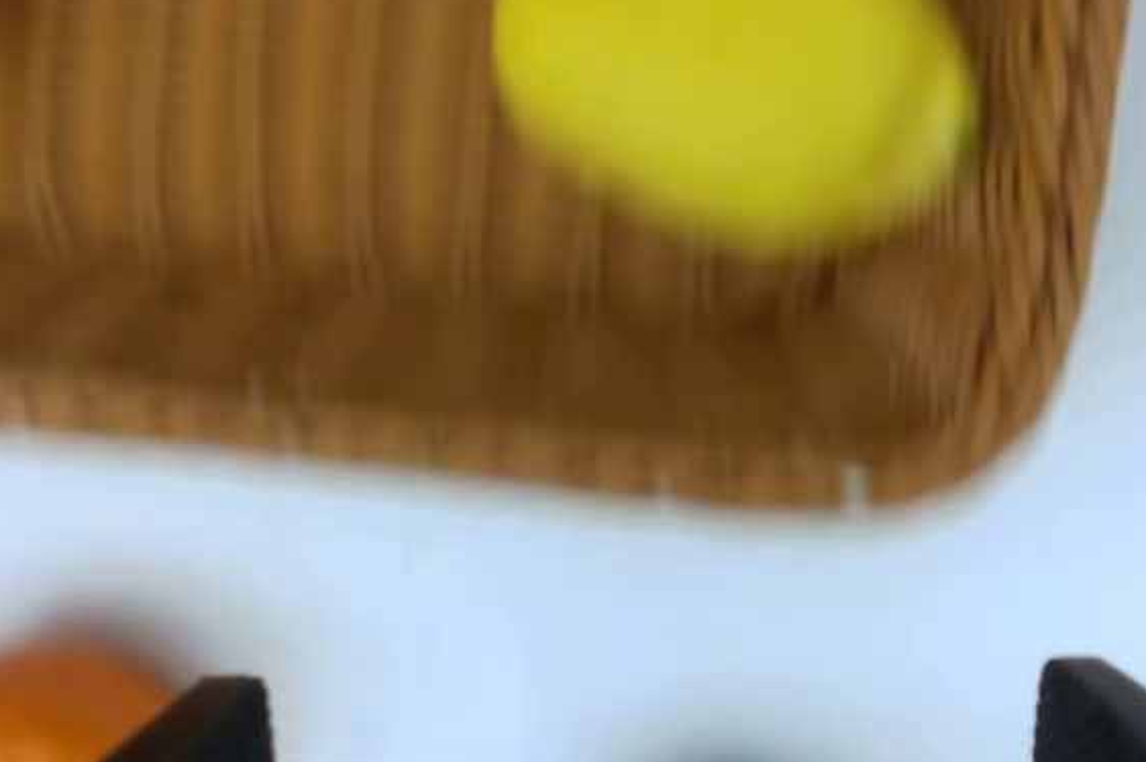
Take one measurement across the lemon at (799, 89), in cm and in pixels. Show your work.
True size ≈ 9.2 cm
Edges: (502, 89), (975, 89)
Size in pixels = 975 − 502 = 473 px
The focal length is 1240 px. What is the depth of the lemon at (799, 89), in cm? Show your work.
Depth = focal length × true size ÷ size in pixels = 1240 × 9.2 ÷ 473 = 24.1 cm
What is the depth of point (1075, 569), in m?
0.303
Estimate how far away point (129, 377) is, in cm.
24.8
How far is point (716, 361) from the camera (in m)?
0.271
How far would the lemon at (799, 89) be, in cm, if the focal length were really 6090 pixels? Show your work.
Depth = focal length × true size ÷ size in pixels = 6090 × 9.2 ÷ 473 = 118.5 cm
